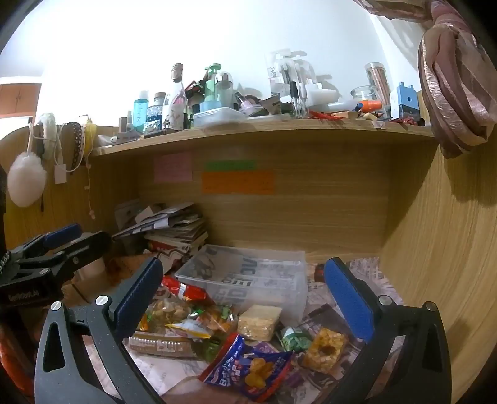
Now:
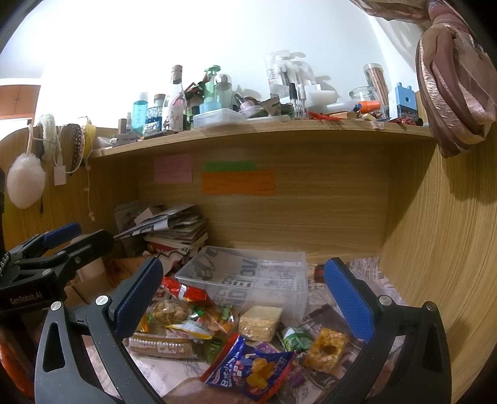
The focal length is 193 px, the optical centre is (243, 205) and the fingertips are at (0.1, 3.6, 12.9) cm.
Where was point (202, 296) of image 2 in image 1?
[201, 295]
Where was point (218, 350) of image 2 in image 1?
[217, 349]
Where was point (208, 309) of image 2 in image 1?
[208, 308]
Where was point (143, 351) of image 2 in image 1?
[142, 349]
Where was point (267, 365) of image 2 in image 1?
[266, 365]
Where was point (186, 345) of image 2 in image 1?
[186, 343]
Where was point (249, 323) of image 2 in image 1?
[248, 323]
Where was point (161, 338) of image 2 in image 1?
[160, 337]
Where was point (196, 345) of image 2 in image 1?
[195, 344]
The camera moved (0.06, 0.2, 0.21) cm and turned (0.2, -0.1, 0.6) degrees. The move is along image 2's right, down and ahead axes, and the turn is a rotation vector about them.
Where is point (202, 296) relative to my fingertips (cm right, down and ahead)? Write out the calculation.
In image 1: (201, 295)
Lens distortion: too large to triangulate
Depth by eye ~ 26.2 cm
Right of the camera ~ -6.2 cm
Down from the camera ~ 13.7 cm
From the fingertips = (right, down, depth) - fingertips = (-6.2, 13.7, 26.2) - (0.1, 3.6, 12.9) = (-6.3, 10.1, 13.3) cm
If I closed now, would that point be between the fingertips? no
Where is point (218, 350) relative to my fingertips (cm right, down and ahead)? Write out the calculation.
In image 1: (217, 349)
Lens distortion: too large to triangulate
Depth by eye ~ 21.2 cm
Right of the camera ~ -3.5 cm
Down from the camera ~ 20.2 cm
From the fingertips = (right, down, depth) - fingertips = (-3.5, 20.2, 21.2) - (0.1, 3.6, 12.9) = (-3.6, 16.6, 8.3) cm
If I closed now, would that point be between the fingertips? no
